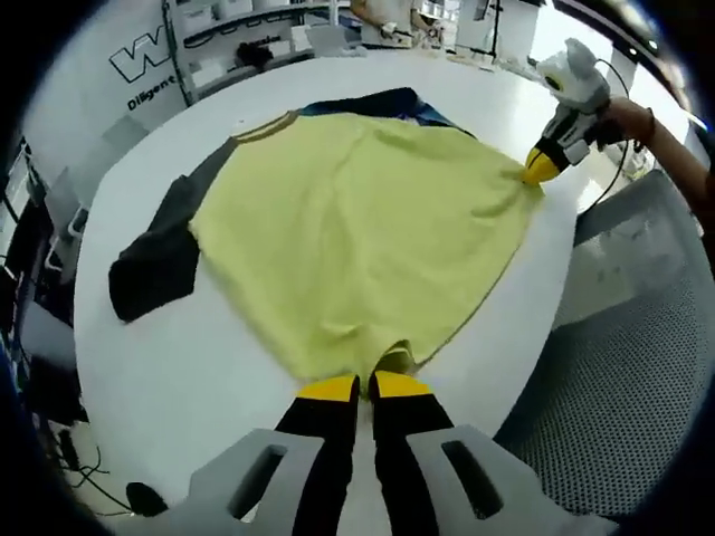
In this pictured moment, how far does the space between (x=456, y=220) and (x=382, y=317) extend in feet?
0.40

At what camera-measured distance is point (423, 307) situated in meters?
0.17

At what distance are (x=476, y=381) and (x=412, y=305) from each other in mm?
76

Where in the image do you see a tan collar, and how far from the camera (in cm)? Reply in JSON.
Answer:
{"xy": [265, 128], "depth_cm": 33.6}

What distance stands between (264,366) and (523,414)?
0.652 feet

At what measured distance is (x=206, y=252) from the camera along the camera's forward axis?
19.4 cm

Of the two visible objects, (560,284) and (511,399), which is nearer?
(511,399)

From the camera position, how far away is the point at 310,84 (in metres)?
0.50

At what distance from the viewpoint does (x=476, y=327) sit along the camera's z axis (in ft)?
0.54

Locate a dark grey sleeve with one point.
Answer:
(151, 268)

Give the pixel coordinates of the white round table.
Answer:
[145, 380]

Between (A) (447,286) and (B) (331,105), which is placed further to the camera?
(B) (331,105)

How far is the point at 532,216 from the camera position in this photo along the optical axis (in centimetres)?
22.3

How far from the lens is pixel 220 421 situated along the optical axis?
0.13 m

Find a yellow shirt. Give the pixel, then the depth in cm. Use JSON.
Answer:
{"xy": [358, 223], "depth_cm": 21.2}

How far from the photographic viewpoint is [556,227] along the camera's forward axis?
21.6 cm

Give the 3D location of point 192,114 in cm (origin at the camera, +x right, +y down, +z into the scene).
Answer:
(-57.1, -51.6, 51.3)

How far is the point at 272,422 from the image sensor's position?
0.13 metres

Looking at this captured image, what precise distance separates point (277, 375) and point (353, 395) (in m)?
0.08

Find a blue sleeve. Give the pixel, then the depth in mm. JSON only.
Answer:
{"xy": [391, 103], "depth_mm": 327}

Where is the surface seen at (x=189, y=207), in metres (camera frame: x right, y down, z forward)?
(-0.222, -0.078, 0.237)

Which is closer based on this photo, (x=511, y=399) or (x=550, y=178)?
(x=511, y=399)
